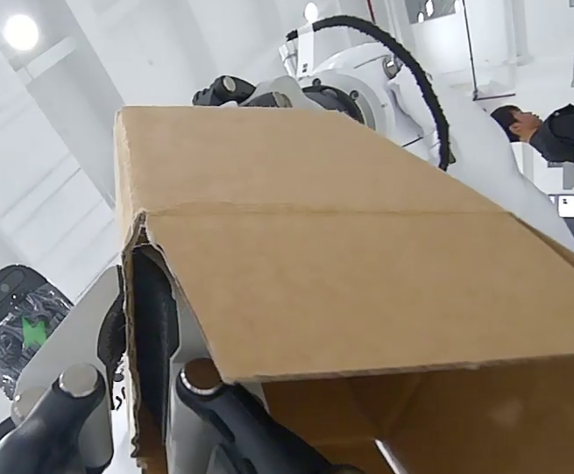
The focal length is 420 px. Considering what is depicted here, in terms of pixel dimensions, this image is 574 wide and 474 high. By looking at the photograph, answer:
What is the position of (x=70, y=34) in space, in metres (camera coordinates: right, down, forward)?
(-2.360, -2.269, 4.366)

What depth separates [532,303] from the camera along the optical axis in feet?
0.357

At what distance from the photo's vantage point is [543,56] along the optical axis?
292.39 inches

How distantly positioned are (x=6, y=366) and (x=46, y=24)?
5.083 metres

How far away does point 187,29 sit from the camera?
17.808 ft

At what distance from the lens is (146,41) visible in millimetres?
4991

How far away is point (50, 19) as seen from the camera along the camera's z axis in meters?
4.300

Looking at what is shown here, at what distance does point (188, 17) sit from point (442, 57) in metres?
4.774

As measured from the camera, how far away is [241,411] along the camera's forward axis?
0.076 metres

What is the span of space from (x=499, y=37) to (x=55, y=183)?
712.8 cm

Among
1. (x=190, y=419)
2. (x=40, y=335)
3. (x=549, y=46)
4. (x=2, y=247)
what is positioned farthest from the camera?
(x=549, y=46)

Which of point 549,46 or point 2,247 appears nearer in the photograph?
point 2,247

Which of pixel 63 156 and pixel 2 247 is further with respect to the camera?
pixel 63 156

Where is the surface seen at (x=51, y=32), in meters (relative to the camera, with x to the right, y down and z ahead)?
(-2.553, -2.282, 4.286)

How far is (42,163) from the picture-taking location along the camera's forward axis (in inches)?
155.56

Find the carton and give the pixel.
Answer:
(324,265)

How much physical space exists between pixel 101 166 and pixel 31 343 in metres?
4.567

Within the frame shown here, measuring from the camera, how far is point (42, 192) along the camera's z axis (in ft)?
12.940
